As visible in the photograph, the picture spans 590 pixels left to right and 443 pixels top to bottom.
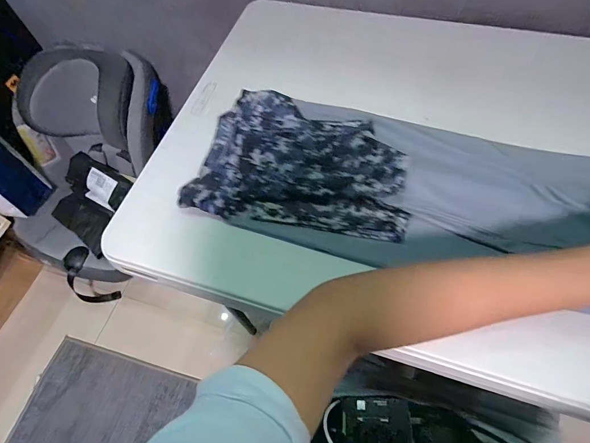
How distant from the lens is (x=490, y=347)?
443 millimetres

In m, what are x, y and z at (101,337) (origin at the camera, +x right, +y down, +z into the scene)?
(-0.659, 0.394, 1.128)

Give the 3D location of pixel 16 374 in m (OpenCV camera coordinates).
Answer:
(-0.927, 0.506, 1.096)

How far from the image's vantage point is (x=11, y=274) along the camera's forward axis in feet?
3.775

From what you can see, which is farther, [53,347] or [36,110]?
[53,347]

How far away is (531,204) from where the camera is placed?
1.399ft

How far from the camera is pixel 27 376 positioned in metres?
1.099

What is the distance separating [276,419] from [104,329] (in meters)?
1.166

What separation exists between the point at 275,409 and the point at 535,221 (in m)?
0.406

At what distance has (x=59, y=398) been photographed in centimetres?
99.9

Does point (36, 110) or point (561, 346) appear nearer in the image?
point (561, 346)

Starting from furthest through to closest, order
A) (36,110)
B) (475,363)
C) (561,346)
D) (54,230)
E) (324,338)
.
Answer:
1. (54,230)
2. (36,110)
3. (475,363)
4. (561,346)
5. (324,338)

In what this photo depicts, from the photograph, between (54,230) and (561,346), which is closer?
(561,346)

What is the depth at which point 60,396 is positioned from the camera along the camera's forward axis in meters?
1.002

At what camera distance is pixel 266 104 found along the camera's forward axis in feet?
1.698

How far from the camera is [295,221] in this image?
43.1 centimetres

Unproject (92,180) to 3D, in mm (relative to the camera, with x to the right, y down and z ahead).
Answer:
(-649, -134, 1060)

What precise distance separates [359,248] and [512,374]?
0.248m

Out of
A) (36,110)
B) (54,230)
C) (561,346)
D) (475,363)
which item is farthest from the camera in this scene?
(54,230)

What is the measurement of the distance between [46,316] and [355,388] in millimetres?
1193

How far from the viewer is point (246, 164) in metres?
0.459

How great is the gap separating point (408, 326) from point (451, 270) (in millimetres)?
62

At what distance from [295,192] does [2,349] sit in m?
1.295
